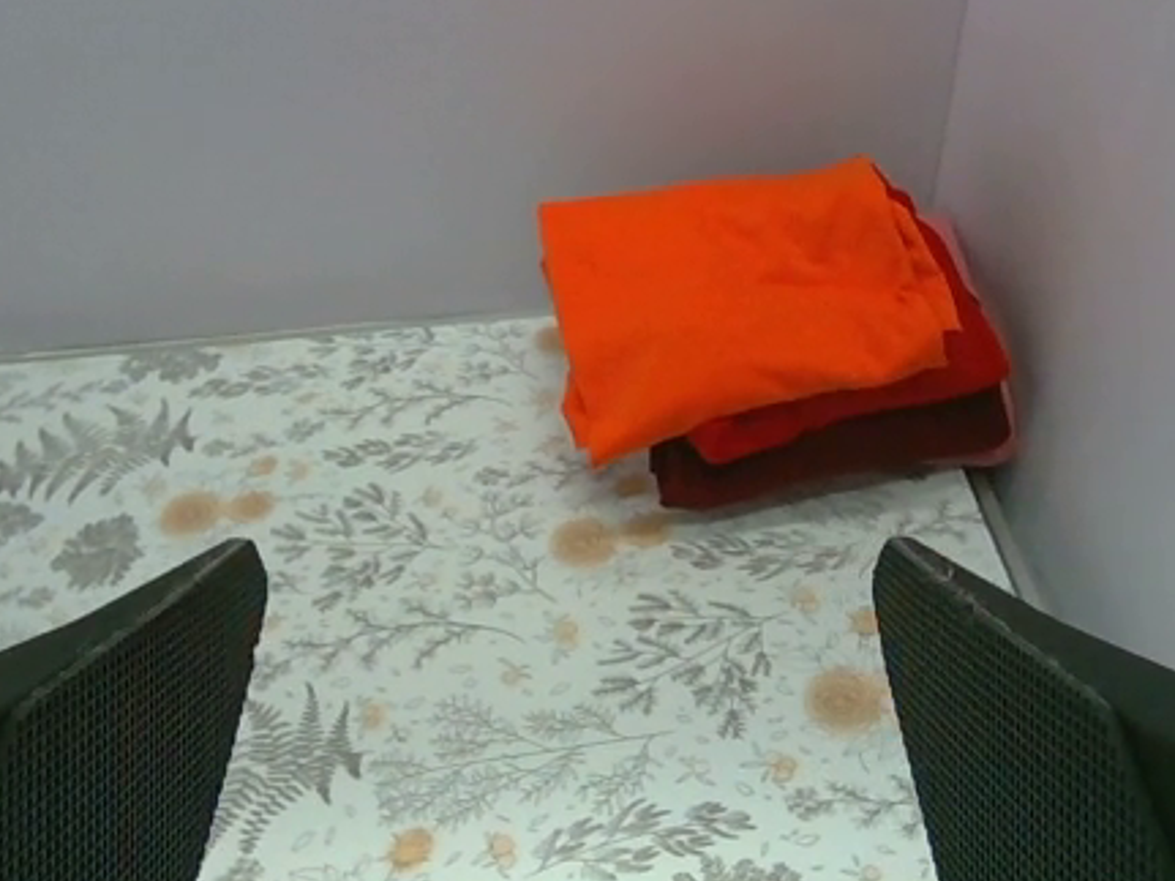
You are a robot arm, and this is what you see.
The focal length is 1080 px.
<question>Give your best guess for how wide the cloth seen at (718, 298) is.
(A) 22.4 centimeters (B) 11.8 centimeters (C) 6.2 centimeters (D) 42.5 centimeters</question>
<answer>A</answer>
